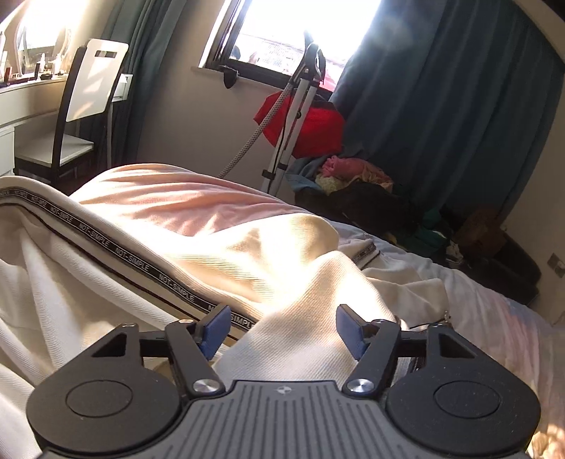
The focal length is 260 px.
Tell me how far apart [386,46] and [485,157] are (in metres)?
0.94

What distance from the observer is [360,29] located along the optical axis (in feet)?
3.60

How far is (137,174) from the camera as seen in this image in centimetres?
37.8

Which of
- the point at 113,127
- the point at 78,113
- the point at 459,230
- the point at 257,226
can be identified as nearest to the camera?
the point at 257,226

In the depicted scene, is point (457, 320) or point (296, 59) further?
point (296, 59)

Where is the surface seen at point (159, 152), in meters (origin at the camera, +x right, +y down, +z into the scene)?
(-0.799, -0.595, 1.463)

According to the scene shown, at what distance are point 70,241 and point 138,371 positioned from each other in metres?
0.23

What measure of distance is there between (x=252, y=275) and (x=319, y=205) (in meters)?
0.91

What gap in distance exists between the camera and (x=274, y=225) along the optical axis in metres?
0.26

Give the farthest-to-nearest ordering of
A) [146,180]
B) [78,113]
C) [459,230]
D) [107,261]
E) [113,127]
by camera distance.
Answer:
[459,230] → [113,127] → [78,113] → [146,180] → [107,261]

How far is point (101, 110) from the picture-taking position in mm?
880

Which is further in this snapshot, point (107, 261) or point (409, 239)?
point (409, 239)

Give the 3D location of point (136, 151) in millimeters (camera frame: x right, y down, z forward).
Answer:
(-946, -605, 1413)

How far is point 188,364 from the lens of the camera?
0.224 ft

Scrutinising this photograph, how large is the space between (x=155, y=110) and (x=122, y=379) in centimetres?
171.4

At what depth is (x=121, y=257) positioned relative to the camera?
8.10 inches

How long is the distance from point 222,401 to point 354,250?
432 mm

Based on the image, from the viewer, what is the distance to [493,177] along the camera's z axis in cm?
133.3

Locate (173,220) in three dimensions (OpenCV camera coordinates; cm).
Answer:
(-15.1, -3.6, 33.5)

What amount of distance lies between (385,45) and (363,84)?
277mm

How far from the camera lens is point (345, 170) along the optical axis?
3.903 feet

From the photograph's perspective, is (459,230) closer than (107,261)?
No

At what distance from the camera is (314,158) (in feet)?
4.19
